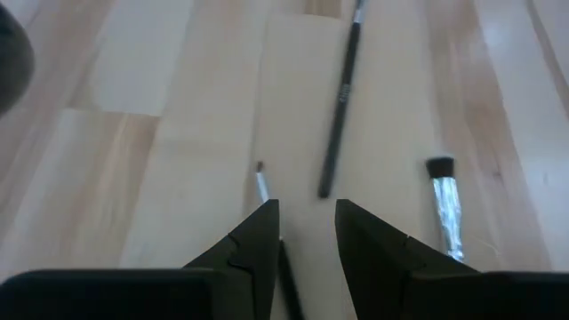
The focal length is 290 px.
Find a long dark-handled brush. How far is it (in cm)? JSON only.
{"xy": [340, 99], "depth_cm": 14.7}
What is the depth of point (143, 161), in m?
0.125
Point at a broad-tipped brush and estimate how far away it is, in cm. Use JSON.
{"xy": [444, 200], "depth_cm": 12.8}
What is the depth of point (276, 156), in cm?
13.2
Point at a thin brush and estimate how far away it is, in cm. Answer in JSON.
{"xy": [264, 190], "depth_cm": 12.5}
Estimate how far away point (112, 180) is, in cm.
12.0
